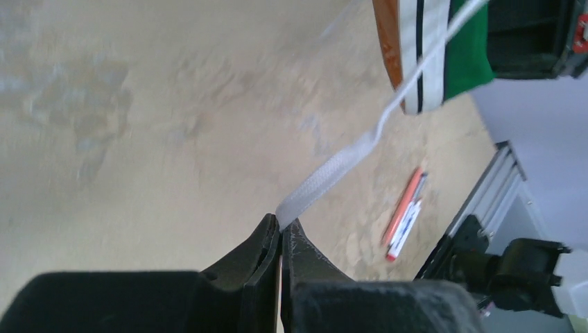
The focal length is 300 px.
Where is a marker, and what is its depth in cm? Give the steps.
Pixel: (405, 228)
Edges: (389, 261), (419, 200)
Apparent span = √((419 − 389)² + (261 − 200)²) = 68 px
True span ≈ 10.3 cm
Depth = focal length × true span ÷ apparent span = 300 × 10.3 ÷ 68 = 45.4 cm
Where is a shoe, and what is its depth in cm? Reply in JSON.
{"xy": [411, 20], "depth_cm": 15.1}
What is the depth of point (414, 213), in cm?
44.1
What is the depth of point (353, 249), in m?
0.391
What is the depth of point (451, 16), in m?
0.147
